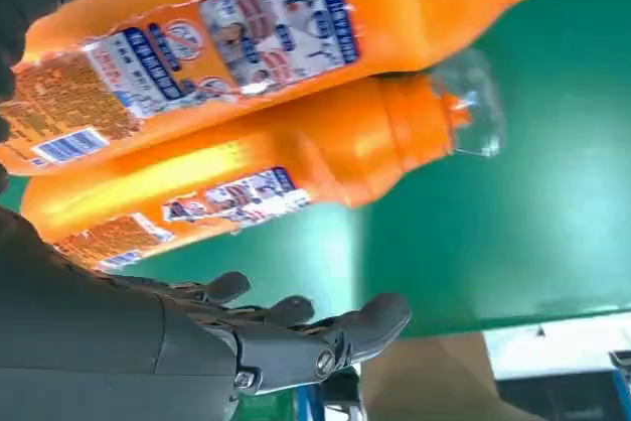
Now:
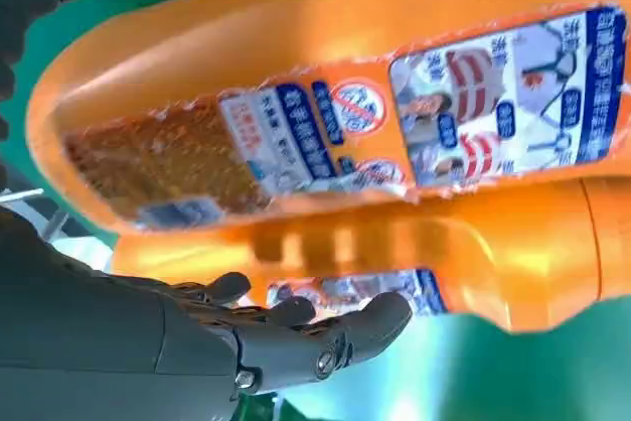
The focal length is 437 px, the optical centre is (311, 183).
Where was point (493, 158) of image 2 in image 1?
[288, 67]
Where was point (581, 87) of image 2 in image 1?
[324, 9]
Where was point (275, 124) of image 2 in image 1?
[128, 60]
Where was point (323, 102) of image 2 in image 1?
[159, 39]
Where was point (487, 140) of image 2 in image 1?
[278, 54]
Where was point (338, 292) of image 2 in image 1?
[218, 199]
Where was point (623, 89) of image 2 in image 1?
[348, 8]
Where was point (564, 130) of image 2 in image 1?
[324, 40]
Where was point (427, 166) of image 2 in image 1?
[245, 79]
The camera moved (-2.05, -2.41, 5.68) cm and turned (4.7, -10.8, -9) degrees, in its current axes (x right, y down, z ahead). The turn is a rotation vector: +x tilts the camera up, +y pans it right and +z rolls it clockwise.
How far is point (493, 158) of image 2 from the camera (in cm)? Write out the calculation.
Match in image 1: (288, 67)
Lens distortion: small
Without the rotation = (288, 67) rotated by (-4.7, 10.8, 9) degrees = (386, 108)
Disparity in x = 386 − 493 = -107 px
Pixels from centre = 386 − 311 = 75 px
Depth = (focal length × move right − pixels from centre × move ahead) ÷ disparity = (437 × (-2.05) − 75 × 5.68) ÷ (-107) = (-895.85 − 426) ÷ (-107) = -1321.85 ÷ (-107) = 12.4 cm
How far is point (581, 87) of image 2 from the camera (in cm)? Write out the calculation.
Match in image 1: (324, 9)
Lens distortion: small
Without the rotation = (324, 9) rotated by (-4.7, 10.8, 9) degrees = (431, 55)
Disparity in x = 431 − 581 = -150 px
Pixels from centre = 431 − 311 = 120 px
Depth = (focal length × move right − pixels from centre × move ahead) ÷ disparity = (437 × (-2.05) − 120 × 5.68) ÷ (-150) = (-895.85 − 681.6) ÷ (-150) = -1577.45 ÷ (-150) = 10.5 cm
